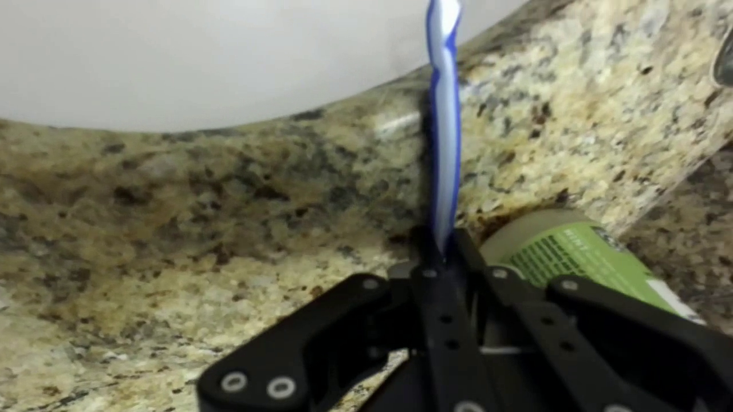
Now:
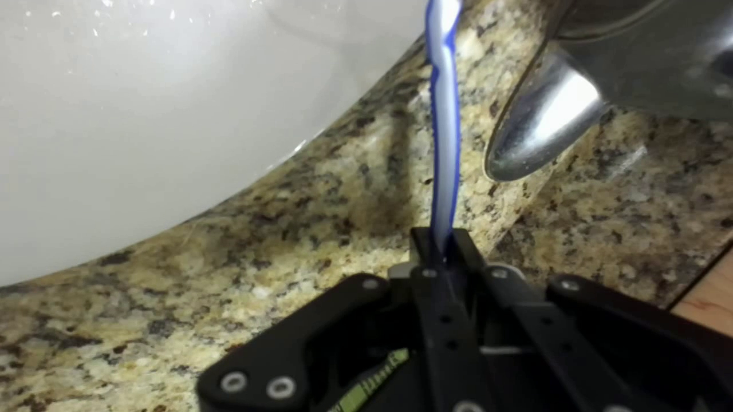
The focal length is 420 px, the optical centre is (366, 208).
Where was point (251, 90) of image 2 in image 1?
out of view
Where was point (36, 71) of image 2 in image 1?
out of view
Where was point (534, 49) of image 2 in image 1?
out of view
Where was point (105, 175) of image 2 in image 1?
[318, 19]
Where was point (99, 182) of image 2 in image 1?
[312, 27]
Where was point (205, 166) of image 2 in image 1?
[411, 23]
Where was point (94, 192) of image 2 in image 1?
[305, 38]
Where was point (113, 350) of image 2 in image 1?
[295, 215]
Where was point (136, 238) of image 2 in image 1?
[330, 99]
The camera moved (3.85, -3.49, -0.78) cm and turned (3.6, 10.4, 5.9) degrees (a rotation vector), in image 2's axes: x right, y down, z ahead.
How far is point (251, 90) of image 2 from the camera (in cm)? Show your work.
In image 1: out of view, so can't triangulate
Depth ≈ 13.5 cm
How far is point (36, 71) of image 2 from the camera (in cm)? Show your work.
In image 1: out of view, so can't triangulate
Depth ≈ 10.7 cm
